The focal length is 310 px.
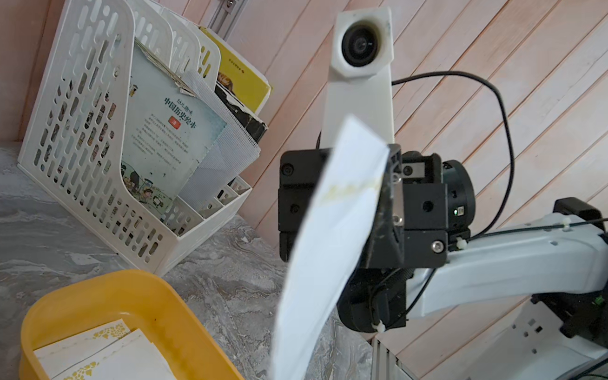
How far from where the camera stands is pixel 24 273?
1.036 feet

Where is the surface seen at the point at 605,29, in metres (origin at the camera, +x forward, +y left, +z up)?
(0.606, -0.496, 0.243)

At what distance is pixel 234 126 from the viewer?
0.490 meters

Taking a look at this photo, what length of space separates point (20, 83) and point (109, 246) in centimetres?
26.0

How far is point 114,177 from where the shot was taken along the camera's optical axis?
0.397 metres

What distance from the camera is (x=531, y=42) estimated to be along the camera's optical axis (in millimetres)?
630

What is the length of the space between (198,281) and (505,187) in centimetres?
61.4

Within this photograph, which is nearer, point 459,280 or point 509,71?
point 459,280

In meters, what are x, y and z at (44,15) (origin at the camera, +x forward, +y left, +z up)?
(0.429, 0.357, 0.223)

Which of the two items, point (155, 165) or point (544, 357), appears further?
point (155, 165)

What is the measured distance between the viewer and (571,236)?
1.019 ft

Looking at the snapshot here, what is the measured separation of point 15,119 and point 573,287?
73.5cm

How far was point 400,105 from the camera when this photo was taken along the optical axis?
0.686 m

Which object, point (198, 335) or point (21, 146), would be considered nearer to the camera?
point (198, 335)

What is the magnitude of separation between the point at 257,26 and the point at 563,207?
0.629m

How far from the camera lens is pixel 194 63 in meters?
0.492

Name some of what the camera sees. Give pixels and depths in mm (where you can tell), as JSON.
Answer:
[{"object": "mustard-yellow storage box", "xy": [108, 285], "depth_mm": 309}, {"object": "held sheet", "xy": [325, 256]}]

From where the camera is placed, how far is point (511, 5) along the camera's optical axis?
630 mm
